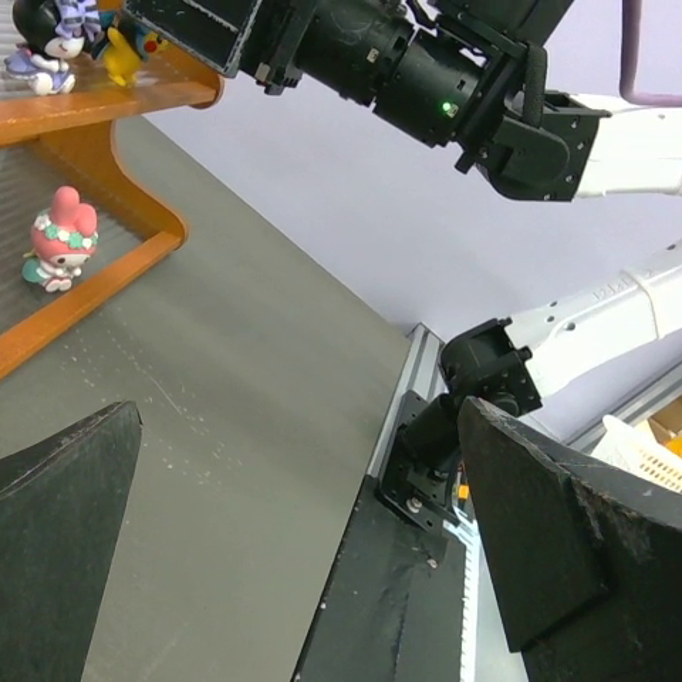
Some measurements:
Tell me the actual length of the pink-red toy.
6.8 centimeters
